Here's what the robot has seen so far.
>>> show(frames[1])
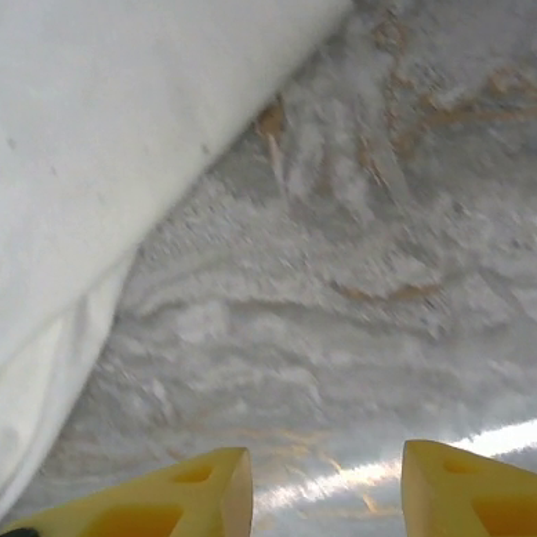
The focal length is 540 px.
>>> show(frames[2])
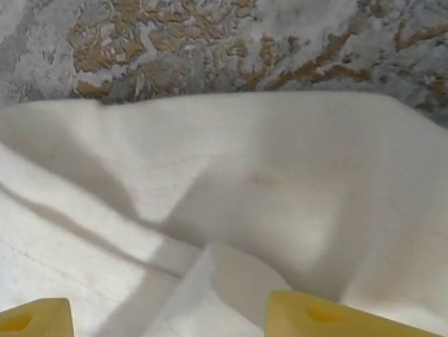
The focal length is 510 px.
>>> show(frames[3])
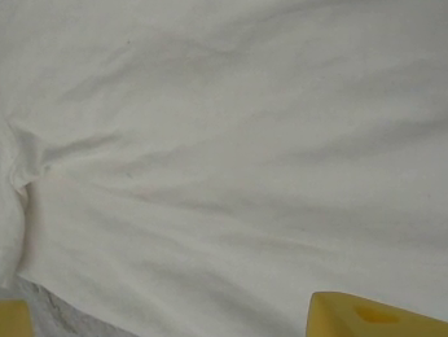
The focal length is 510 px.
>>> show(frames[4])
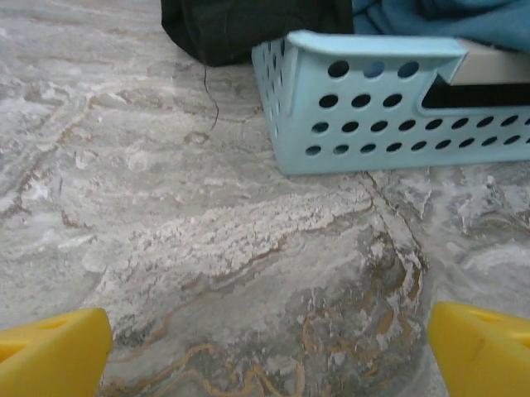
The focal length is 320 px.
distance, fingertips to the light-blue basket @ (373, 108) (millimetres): 102
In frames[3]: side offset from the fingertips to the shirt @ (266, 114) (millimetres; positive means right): 40
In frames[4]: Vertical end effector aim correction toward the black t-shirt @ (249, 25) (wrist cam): up
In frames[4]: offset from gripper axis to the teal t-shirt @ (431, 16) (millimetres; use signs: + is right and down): 66, -83
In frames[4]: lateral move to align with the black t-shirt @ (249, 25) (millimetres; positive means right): -7
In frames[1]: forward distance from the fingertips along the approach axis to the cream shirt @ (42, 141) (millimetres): 142
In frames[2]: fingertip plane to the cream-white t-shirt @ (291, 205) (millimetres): 21
